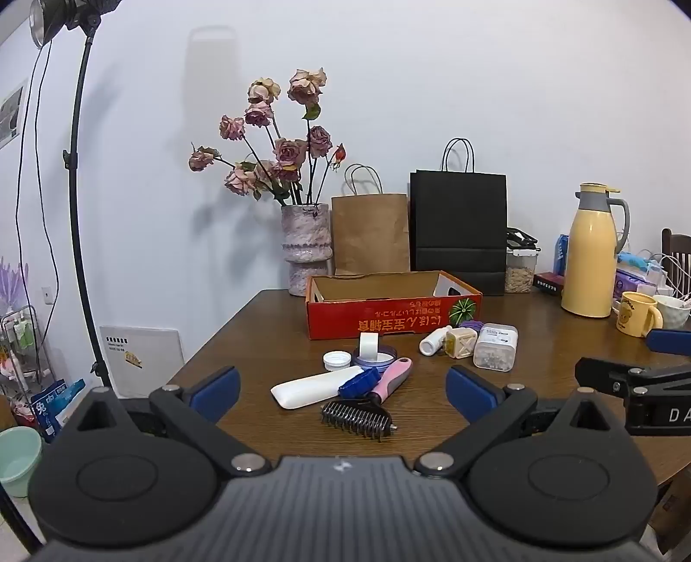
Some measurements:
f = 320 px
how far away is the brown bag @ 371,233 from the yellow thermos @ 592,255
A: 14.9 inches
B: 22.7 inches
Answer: B
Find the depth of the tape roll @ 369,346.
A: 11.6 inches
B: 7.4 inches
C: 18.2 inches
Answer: C
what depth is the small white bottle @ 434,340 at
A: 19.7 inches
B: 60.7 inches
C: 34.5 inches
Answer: A
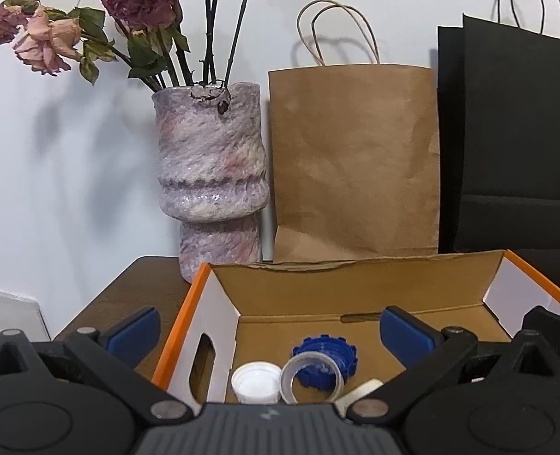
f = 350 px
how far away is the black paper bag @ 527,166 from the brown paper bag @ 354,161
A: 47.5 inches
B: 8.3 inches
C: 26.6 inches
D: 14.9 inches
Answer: B
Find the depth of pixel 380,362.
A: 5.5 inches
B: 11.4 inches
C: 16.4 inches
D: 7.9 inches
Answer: B
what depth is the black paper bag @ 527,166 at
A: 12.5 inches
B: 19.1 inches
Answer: A
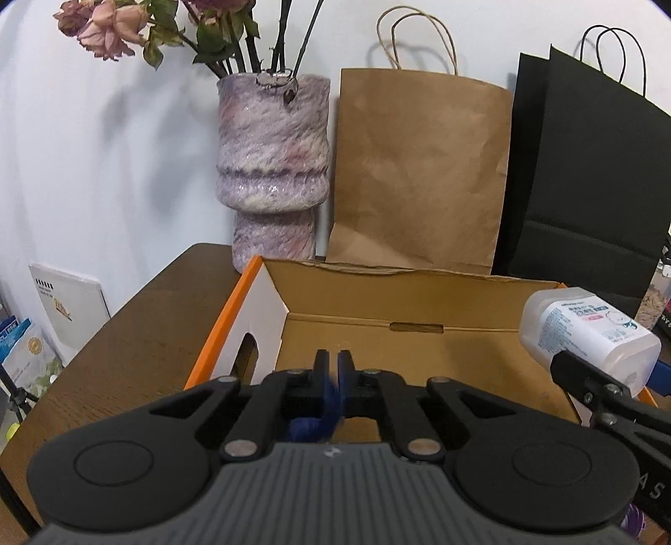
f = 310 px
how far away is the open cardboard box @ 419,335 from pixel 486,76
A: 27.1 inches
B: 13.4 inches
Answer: B
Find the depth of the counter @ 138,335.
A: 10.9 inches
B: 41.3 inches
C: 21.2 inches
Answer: A
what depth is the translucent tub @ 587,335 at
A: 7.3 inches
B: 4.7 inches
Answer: B
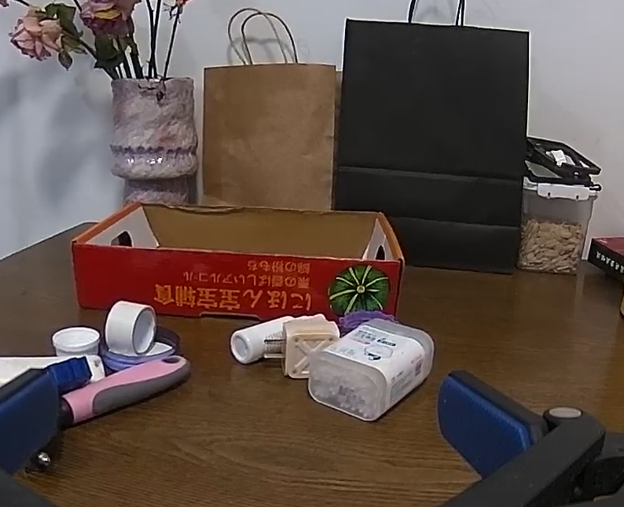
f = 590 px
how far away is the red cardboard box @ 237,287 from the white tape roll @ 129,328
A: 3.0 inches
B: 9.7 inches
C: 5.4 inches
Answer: C
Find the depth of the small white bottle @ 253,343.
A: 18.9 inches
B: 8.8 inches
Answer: A
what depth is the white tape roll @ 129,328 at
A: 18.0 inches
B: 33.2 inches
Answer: A
